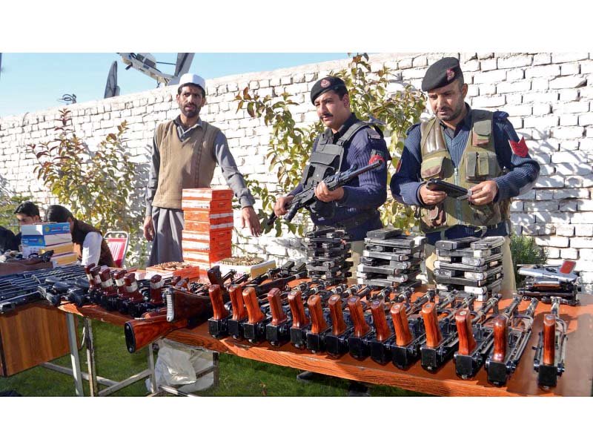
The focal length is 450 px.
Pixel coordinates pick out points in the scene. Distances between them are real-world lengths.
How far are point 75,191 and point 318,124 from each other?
4965 mm

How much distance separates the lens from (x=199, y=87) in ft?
13.8

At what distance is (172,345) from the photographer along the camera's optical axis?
3.30 meters

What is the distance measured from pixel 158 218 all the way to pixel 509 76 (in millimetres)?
3896

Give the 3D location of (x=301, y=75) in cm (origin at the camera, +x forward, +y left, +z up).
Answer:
(590, -6, 195)

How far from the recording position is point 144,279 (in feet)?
9.16

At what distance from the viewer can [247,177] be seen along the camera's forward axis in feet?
21.3

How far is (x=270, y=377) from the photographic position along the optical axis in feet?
13.4

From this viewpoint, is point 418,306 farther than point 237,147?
No

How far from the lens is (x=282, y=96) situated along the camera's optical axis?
564 cm

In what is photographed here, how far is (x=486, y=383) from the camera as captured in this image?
146 centimetres

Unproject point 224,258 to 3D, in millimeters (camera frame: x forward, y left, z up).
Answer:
(3713, 602, -300)

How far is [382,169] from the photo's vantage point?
289cm

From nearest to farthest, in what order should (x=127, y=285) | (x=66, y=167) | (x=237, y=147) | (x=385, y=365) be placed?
(x=385, y=365) → (x=127, y=285) → (x=237, y=147) → (x=66, y=167)

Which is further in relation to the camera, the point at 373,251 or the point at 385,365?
the point at 373,251

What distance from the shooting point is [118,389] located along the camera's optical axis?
3.46m

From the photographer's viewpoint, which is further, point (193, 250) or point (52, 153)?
point (52, 153)

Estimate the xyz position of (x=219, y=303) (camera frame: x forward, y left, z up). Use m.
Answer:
(2.04, 0.35, -0.37)

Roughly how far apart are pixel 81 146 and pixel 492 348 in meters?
8.62

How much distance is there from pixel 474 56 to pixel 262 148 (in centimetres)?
295

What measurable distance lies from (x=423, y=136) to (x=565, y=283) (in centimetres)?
119

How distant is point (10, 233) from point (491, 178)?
5133mm

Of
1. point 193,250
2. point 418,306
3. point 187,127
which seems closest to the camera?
point 418,306
